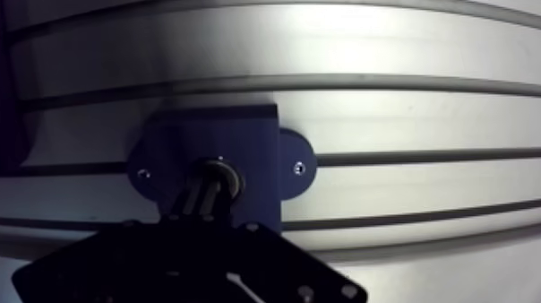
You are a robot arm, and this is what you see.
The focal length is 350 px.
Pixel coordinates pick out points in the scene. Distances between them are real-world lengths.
What's the as-the-crow-flies distance from point (218,187) to point (304,168)?
Answer: 2.2 inches
I need the actual distance from point (47,35) to point (122,122), not the on-screen one.
Answer: 3.1 inches
What's the depth to point (47,35)?
Answer: 6.9 inches
Let me know the depth of point (218,187).
Answer: 6.7 inches
When you look at this photo, can you tell me which of the two, point (304,182) or point (359,288), is positioned farther away from the camera that took it?
Answer: point (304,182)
How far away does point (304,168) sit from the point where this was shot?
Answer: 7.9 inches
Estimate the true distance between point (175,181) and point (304,182).
Answer: 3.0 inches
What's the distance to point (122,122) from the camera position?
Answer: 7.9 inches
